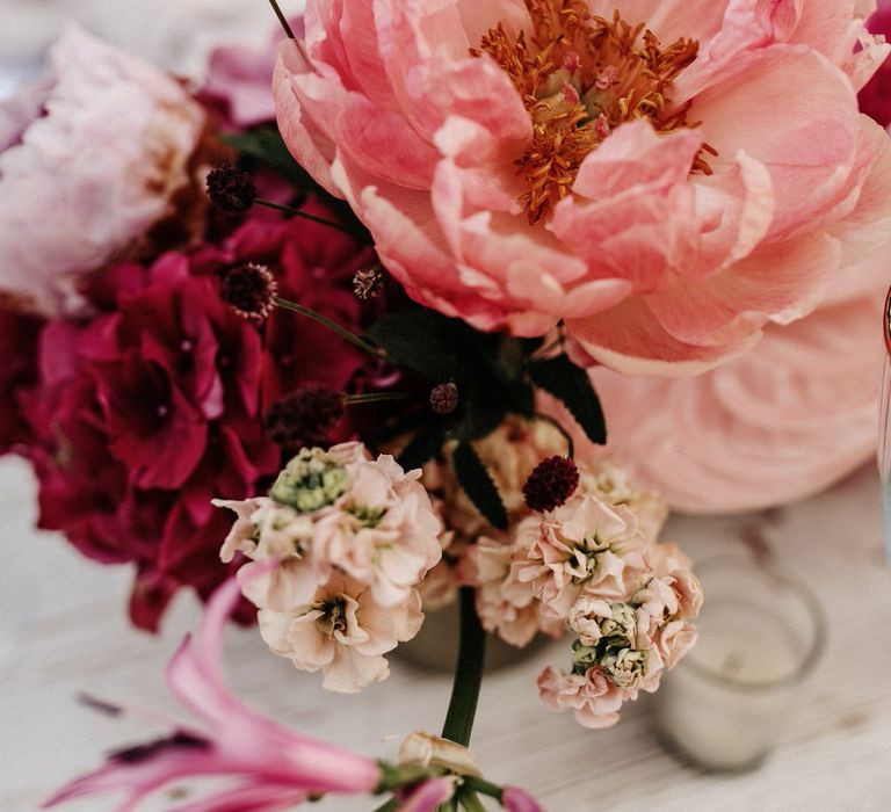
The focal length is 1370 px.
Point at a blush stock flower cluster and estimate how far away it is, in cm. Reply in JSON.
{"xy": [591, 593], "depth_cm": 35.0}
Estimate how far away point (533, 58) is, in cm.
38.6
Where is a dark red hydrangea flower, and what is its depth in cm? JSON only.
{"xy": [179, 399], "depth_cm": 39.8}
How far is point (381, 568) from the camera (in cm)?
31.4
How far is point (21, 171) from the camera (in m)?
0.411
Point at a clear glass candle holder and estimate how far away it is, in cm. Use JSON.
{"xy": [740, 664], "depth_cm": 53.5}
